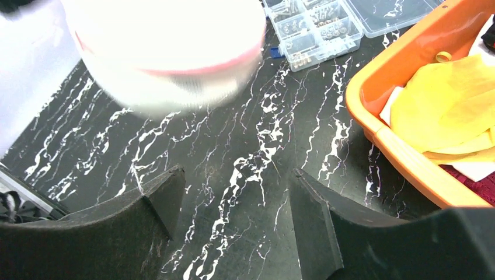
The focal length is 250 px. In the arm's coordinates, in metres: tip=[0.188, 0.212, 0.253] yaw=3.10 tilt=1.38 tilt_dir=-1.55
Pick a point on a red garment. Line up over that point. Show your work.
Red garment: pixel (481, 186)
Spot straight below the gripper: (292, 232)
Error right in the picture: about 0.220 m
Error up in the picture: about 0.031 m
Picture right, in the arm's axes = (cos(yaw), sin(yaw)) = (cos(3.10), sin(3.10)) = (-0.999, 0.042)
Picture up, in the arm's axes = (-sin(yaw), cos(yaw)) = (-0.042, -0.999)
Move = error right * picture right + error up * picture up = 0.220 * (-0.999, 0.042) + 0.031 * (-0.042, -0.999) = (-0.221, -0.022) m
Goal = tip + move = (0.188, 0.212) + (-0.221, -0.022) = (-0.033, 0.190) m
Distance to move = sqrt((-0.221)^2 + (-0.022)^2) = 0.222 m
Lined up before moving (within 0.02 m)? 0.222 >= 0.02, so no
